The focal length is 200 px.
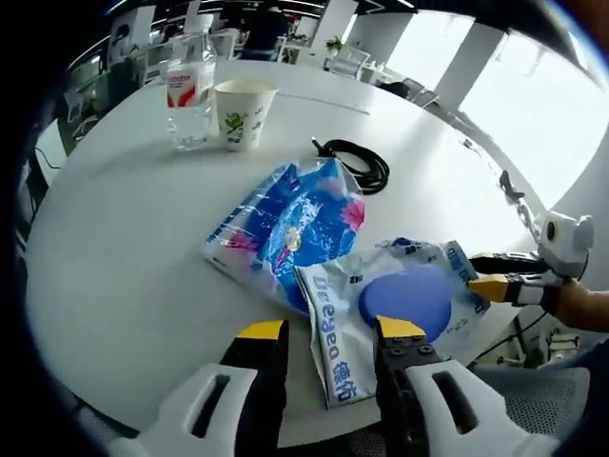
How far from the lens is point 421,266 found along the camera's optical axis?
19.1 cm

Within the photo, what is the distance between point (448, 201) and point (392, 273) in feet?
0.81

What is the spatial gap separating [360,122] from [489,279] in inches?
15.79

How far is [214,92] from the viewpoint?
15.7 centimetres

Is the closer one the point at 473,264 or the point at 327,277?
the point at 327,277

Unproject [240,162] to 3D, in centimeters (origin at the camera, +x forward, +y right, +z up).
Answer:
(21.5, -9.9, 8.6)

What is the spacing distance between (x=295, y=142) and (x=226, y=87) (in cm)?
13.0

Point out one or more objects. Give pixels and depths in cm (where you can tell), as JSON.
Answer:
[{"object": "clear pouch", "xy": [400, 305]}, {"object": "blue packet", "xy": [290, 224], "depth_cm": 15.2}]

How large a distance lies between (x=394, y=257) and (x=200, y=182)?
0.22 m

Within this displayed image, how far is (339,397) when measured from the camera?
100mm

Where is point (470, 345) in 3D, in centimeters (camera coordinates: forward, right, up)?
(16.3, 17.4, -13.0)

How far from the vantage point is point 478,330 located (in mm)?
177

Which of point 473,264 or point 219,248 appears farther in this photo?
point 473,264

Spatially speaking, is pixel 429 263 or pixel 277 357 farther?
pixel 429 263

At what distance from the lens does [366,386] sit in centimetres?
11.2

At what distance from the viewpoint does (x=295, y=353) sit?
12.4cm

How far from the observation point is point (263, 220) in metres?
0.17

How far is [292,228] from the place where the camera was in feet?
0.51
